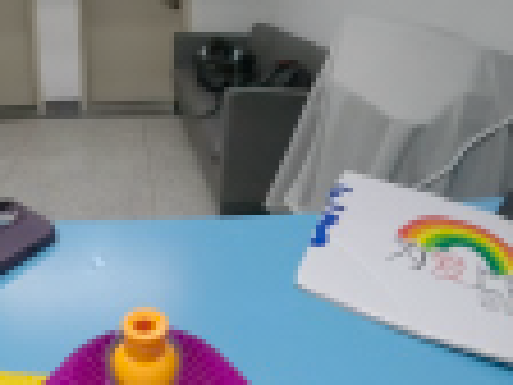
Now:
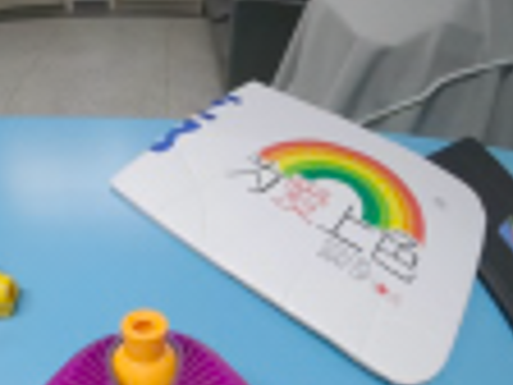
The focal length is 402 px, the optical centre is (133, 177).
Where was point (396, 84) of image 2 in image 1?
[429, 158]
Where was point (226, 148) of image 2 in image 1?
[372, 235]
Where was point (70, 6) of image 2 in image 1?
[42, 107]
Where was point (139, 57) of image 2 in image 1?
[119, 157]
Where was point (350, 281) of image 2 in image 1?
[506, 319]
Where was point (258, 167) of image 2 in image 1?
[405, 247]
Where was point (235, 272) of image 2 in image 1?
[440, 338]
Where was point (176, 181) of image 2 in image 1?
[353, 272]
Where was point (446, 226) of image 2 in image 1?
out of view
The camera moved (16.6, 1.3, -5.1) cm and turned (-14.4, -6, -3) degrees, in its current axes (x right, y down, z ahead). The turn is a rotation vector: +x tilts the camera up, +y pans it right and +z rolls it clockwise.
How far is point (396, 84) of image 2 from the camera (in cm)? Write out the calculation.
In image 1: (429, 158)
Lens distortion: too large to triangulate
Depth by eye: about 56.0 cm
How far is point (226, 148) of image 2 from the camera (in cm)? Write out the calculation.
In image 1: (372, 235)
Lens distortion: too large to triangulate
Depth by eye: about 34.8 cm
